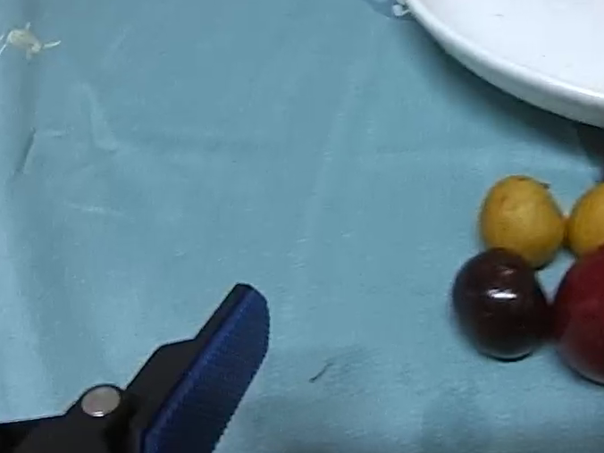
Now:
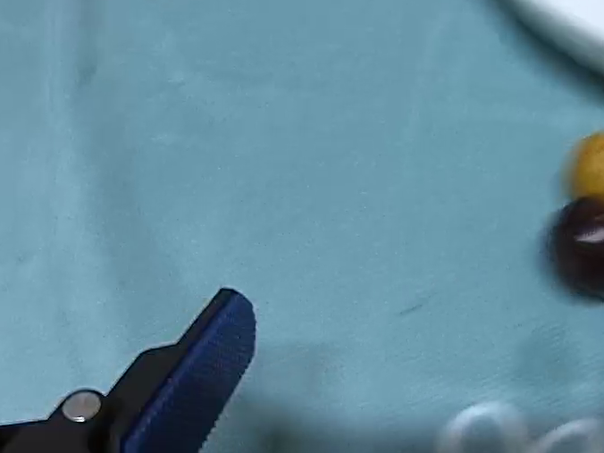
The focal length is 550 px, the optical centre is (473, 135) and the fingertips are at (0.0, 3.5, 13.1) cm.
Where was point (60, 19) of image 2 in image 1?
[5, 91]
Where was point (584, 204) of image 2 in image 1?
[494, 257]
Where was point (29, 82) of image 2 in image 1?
out of view
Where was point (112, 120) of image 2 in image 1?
[47, 194]
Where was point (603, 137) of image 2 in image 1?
[514, 181]
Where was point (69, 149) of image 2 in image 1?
[7, 227]
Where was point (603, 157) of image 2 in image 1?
[511, 205]
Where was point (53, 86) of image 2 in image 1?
out of view
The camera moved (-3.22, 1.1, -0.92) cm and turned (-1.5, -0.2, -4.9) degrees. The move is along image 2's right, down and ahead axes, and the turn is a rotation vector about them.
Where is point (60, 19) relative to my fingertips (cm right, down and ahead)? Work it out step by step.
In image 1: (5, 91)
Lens distortion: too large to triangulate
Estimated depth ~ 22.3 cm
Right of the camera ~ -21.6 cm
Down from the camera ~ -6.1 cm
Offset = (right, down, depth) - fingertips = (-21.6, -6.1, 22.3) - (0.0, 3.5, 13.1) = (-21.6, -9.6, 9.2) cm
Between the fingers? no
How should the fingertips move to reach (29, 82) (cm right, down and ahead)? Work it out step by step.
In image 1: out of view, so can't triangulate
Estimated depth ~ 19.2 cm
Right of the camera ~ -20.5 cm
Down from the camera ~ -2.4 cm
Offset = (right, down, depth) - fingertips = (-20.5, -2.4, 19.2) - (0.0, 3.5, 13.1) = (-20.5, -5.9, 6.1) cm
Between the fingers? no
